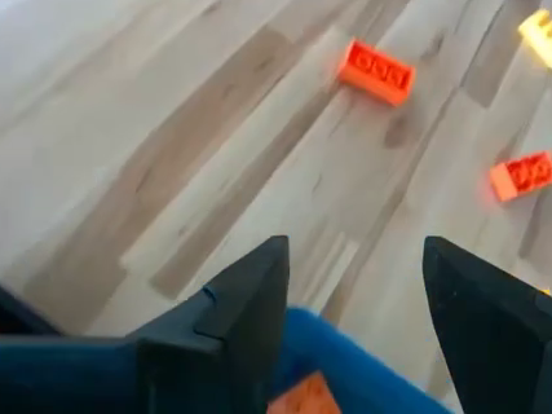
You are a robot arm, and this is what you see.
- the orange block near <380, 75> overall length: 0.06m
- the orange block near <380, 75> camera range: 0.37m
